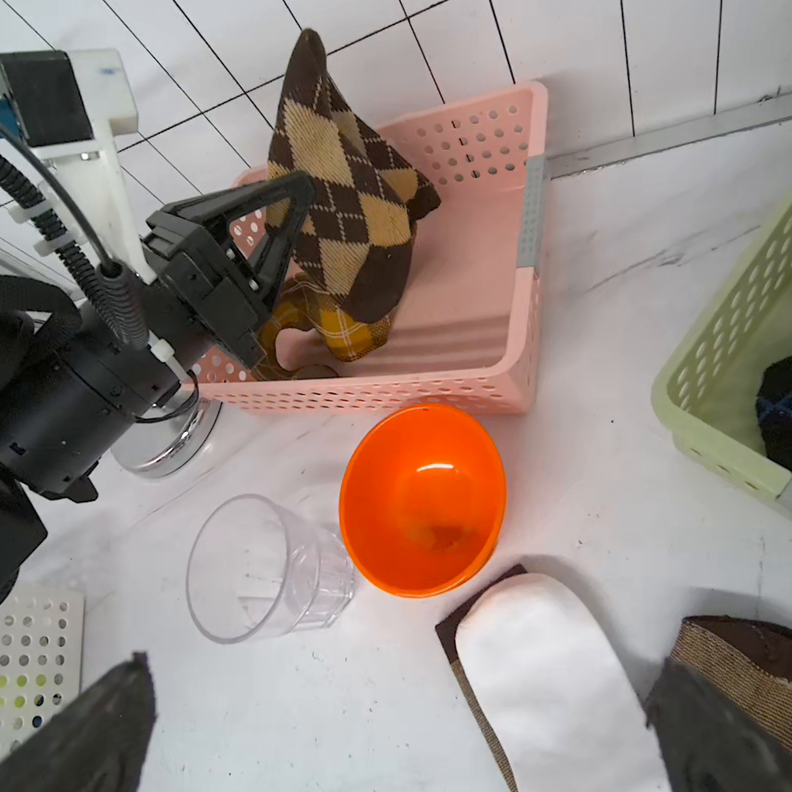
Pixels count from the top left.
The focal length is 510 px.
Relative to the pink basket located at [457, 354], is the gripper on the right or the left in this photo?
left
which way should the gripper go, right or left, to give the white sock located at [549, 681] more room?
left
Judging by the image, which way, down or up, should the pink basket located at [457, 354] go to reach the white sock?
down
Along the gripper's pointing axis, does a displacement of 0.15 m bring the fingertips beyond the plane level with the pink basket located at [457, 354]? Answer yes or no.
no
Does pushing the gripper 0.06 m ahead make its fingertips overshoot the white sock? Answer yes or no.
no
